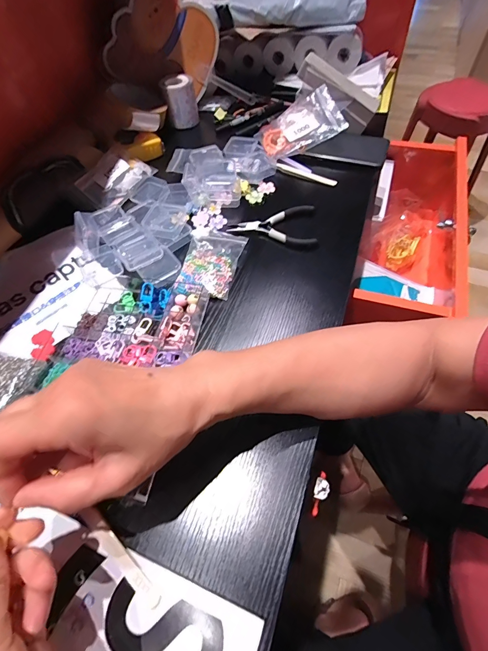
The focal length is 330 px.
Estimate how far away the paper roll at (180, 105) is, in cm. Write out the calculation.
Edge pixels: (174, 76), (188, 129)
True size across the view ≈ 9.3 cm
Size in pixels = √((188 - 174)² + (129 - 76)²) = 55 px
Distance from the camera = focal length × true size / size in pixels = 330 × 9.3 / 55 = 55.8 cm
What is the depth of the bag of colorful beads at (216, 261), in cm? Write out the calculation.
Edge pixels: (231, 235), (211, 296)
True size across the view ≈ 7.8 cm
Size in pixels = √((231 - 211)² + (296 - 235)²) = 64 px
Distance from the camera = focal length × true size / size in pixels = 330 × 7.8 / 64 = 40.2 cm
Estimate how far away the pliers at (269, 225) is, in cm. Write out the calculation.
Edge pixels: (226, 229), (317, 244)
True size across the view ≈ 11.6 cm
Size in pixels = √((317 - 226)² + (244 - 229)²) = 92 px
Distance from the camera = focal length × true size / size in pixels = 330 × 11.6 / 92 = 41.6 cm
